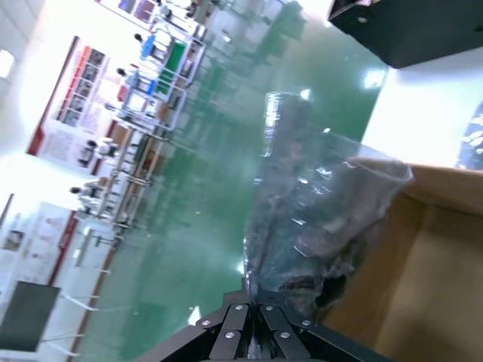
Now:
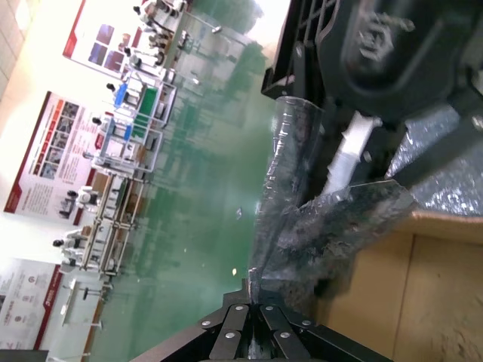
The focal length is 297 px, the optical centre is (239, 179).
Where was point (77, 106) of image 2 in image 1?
[103, 55]
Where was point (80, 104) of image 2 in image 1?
[106, 53]
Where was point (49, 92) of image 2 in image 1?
[76, 37]
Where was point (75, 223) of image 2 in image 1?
[92, 173]
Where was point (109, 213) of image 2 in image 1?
[127, 167]
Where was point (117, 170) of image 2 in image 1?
[137, 124]
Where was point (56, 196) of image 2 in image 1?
[77, 144]
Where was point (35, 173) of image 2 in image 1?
[58, 119]
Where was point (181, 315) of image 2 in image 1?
[186, 275]
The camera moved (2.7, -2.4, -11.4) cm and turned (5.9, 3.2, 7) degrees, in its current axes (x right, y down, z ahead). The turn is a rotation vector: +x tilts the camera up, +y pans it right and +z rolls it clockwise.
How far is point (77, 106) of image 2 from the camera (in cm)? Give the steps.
Same point in image 1: (103, 55)
Lens distortion: small
With the camera's turn undone = (103, 55) rotated by (-5.9, -3.2, -7) degrees = (75, 105)
Disparity in x = 75 - 77 = -2 px, too small to triangulate
Depth by eye ~ 652.9 cm
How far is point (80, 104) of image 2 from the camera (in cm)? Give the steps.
Same point in image 1: (106, 53)
Lens distortion: small
With the camera's turn undone = (106, 53) rotated by (-5.9, -3.2, -7) degrees = (78, 102)
Disparity in x = 78 - 80 = -2 px, too small to triangulate
Depth by eye ~ 655.9 cm
